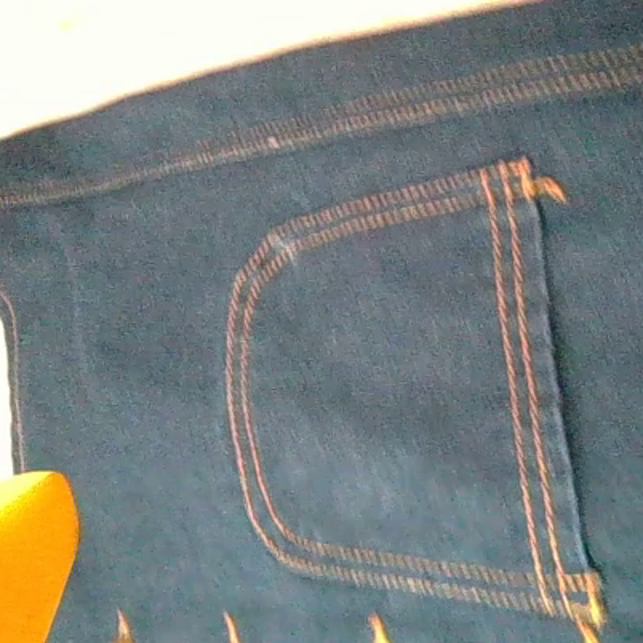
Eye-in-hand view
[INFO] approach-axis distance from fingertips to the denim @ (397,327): 0.121 m
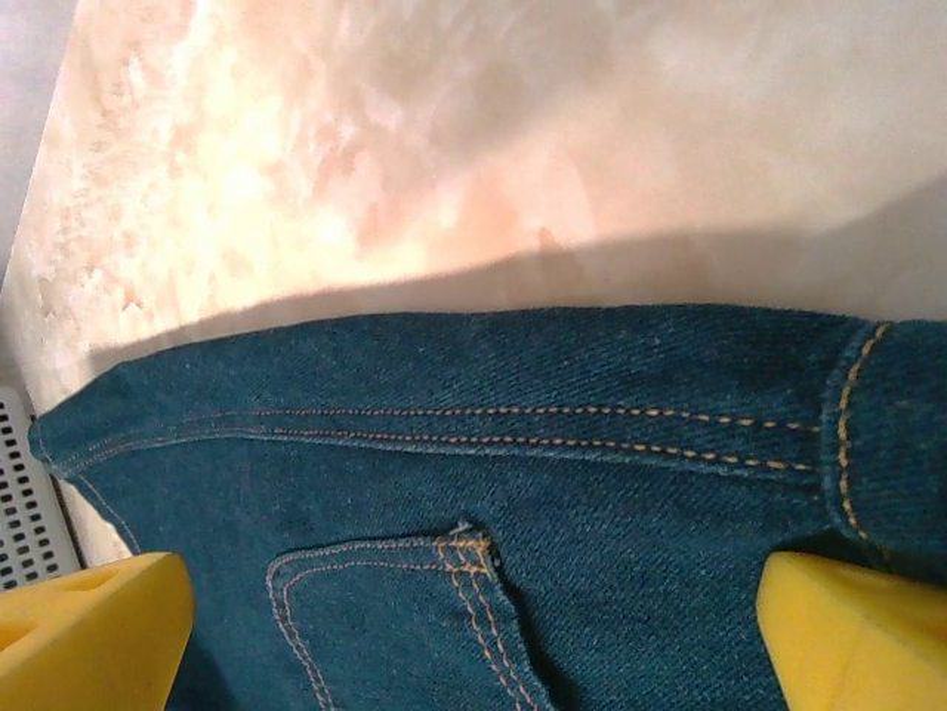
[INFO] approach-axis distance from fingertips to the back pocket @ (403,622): 0.046 m
